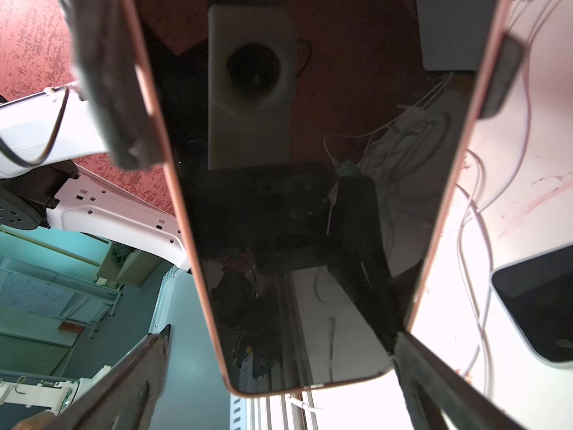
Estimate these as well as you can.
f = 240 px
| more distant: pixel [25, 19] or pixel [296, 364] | Pixel [25, 19] |
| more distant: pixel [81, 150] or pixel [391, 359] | Pixel [81, 150] |
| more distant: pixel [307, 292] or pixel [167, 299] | Pixel [167, 299] |
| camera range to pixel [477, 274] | 24 cm |
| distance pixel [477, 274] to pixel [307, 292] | 24 cm |
